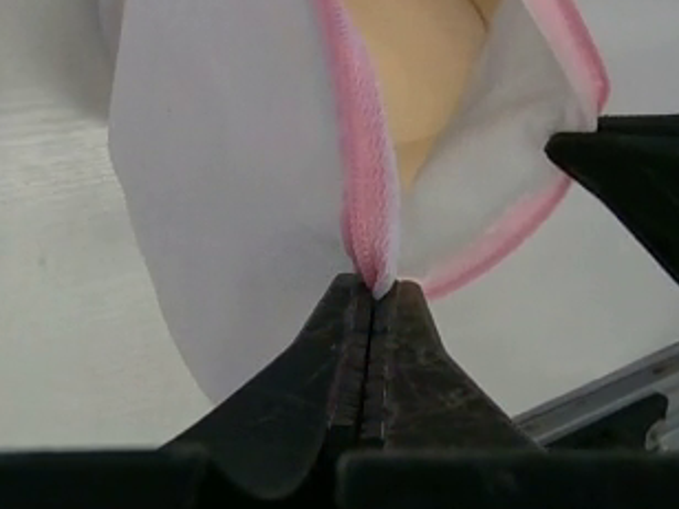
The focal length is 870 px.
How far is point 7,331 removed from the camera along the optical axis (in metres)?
0.362

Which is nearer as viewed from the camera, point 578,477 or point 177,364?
point 578,477

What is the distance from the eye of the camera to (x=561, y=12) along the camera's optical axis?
0.268m

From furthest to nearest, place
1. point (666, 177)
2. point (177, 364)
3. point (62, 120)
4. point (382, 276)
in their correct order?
point (177, 364)
point (62, 120)
point (666, 177)
point (382, 276)

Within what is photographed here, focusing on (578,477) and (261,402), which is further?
(261,402)

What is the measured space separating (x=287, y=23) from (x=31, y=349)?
0.836ft

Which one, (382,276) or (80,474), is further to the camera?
(382,276)

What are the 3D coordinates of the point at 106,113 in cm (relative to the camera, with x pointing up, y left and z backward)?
(5.7, 9.2, -35.0)

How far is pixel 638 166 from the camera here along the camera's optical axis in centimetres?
29.6

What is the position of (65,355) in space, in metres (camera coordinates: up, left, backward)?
(-0.043, 0.116, -0.382)

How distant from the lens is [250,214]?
0.589 ft

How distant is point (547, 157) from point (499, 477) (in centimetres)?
29.6

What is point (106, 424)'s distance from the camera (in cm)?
40.8

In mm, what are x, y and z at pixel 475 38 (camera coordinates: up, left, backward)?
(81, -51, -317)

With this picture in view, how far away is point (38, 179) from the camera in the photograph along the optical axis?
344 mm

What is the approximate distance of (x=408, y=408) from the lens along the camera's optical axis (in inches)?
3.44

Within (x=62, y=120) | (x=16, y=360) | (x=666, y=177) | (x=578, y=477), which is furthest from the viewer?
(x=16, y=360)

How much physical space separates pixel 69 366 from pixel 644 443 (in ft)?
1.724

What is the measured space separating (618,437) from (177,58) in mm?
606

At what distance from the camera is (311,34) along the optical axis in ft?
0.510

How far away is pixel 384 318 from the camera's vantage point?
4.73 inches

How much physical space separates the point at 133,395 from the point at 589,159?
0.235 metres

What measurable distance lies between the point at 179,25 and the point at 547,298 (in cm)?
44.2
